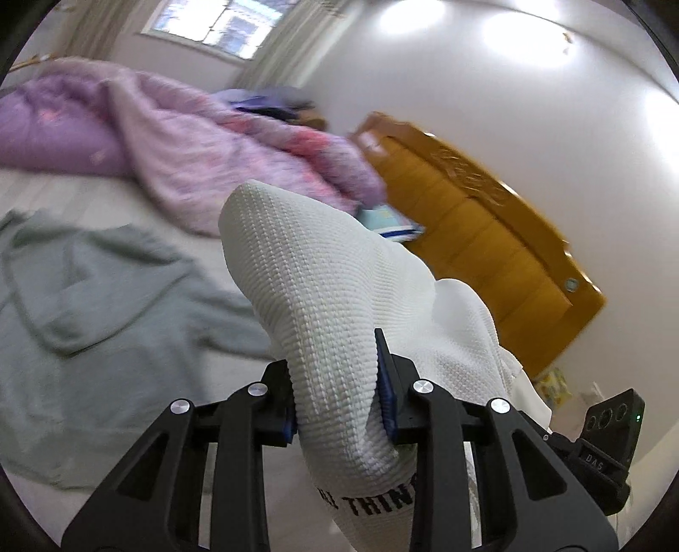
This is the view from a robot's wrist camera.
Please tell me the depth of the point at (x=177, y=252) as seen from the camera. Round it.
41 cm.
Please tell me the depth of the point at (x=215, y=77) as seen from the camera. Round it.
193 cm.
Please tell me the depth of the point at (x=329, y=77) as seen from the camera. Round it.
209 cm.
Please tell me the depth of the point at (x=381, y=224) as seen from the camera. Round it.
109 cm.
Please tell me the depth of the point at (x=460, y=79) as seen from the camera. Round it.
118 cm.
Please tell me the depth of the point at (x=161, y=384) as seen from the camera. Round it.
24 cm.
